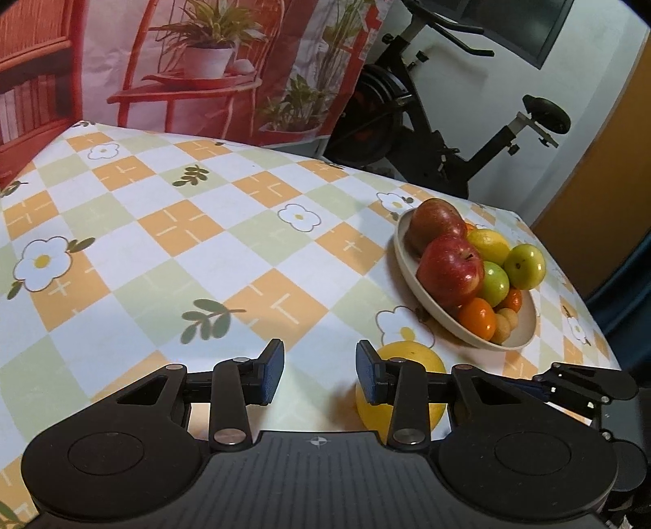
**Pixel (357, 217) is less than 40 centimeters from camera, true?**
yep

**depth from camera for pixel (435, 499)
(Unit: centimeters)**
Maybe 4.1 centimeters.

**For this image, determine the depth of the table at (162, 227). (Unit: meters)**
It's 0.223 meters away.

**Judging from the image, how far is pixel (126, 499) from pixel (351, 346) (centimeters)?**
Around 18.4 centimeters, point to point.

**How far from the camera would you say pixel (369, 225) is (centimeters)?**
Around 32.2 centimeters.

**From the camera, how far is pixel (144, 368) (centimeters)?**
14.9 centimeters from the camera.

